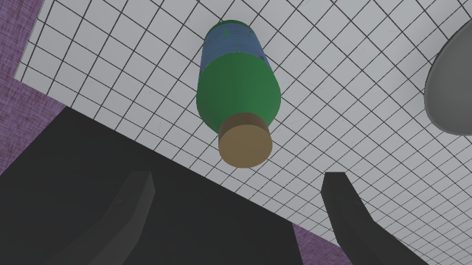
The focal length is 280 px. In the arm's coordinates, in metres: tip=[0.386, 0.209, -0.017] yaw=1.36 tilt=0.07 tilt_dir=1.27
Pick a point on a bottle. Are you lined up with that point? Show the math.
Bottle: at (237, 93)
Where the gripper would land: (232, 130)
Error right in the image ≈ 0.005 m
Error up in the image ≈ 0.007 m
Image right, in the arm's axes = (cos(yaw), sin(yaw)) = (cos(1.36), sin(1.36)) = (0.209, 0.978)
Image up, in the arm's axes = (-sin(yaw), cos(yaw)) = (-0.978, 0.209)
Move = error right · image right + error up · image up = 0.005 · (0.209, 0.978) + 0.007 · (-0.978, 0.209) = (-0.006, 0.006) m
New position = tip + move = (0.386, 0.209) + (-0.006, 0.006) = (0.380, 0.215) m
Distance to move = √((-0.006)² + 0.006²) = 0.008 m
Lined up (within 0.02 m)? 0.008 < 0.02, so yes
